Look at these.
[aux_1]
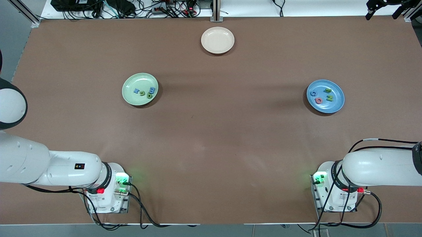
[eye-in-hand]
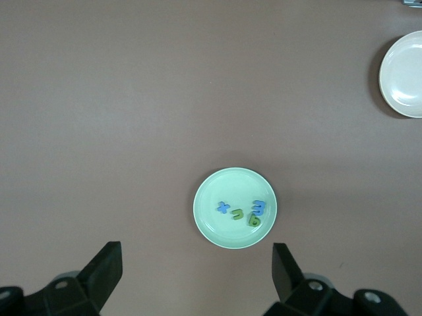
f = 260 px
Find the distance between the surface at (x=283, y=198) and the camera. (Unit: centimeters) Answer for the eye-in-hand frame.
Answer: roughly 63.7 cm
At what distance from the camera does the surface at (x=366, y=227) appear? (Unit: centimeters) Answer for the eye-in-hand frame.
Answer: roughly 64.9 cm
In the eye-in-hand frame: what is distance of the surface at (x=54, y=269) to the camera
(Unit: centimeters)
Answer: roughly 64.2 cm
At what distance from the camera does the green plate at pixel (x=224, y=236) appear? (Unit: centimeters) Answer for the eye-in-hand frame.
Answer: roughly 63.5 cm
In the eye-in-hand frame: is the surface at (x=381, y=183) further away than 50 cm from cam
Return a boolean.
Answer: true
